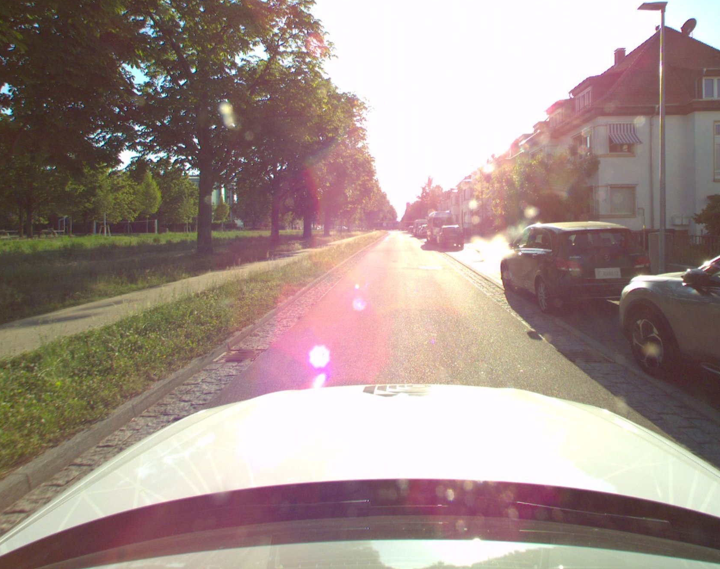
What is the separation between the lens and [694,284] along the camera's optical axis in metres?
3.53

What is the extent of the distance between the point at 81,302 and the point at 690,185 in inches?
965

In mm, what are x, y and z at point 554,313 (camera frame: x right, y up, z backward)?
(3421, -489, -7183)

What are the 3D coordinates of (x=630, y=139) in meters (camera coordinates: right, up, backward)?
(13.31, 6.97, -18.74)

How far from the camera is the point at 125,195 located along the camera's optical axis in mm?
48446

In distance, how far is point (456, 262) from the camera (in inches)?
704

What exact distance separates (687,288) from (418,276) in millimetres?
8938

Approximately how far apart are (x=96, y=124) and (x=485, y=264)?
43.1 feet

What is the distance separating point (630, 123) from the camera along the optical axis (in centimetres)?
1882

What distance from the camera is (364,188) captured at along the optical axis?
44.8 m

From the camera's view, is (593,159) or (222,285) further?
(593,159)

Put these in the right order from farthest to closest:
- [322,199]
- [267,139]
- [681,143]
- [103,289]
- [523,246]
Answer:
1. [322,199]
2. [267,139]
3. [681,143]
4. [103,289]
5. [523,246]

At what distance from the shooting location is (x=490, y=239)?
32453 millimetres

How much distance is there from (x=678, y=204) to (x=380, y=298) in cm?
1909

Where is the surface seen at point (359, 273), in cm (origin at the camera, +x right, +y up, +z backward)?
(1, 37, -1356)

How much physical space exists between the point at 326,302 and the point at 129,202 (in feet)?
150

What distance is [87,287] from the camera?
9253mm

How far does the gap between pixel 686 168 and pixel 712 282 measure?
21.2 metres

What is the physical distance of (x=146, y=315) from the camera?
620 centimetres

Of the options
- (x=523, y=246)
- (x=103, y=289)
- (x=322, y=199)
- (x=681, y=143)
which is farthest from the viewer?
(x=322, y=199)

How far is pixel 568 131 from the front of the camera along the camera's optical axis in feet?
73.4

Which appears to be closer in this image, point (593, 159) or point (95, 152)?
point (95, 152)

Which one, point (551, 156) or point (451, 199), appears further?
point (451, 199)
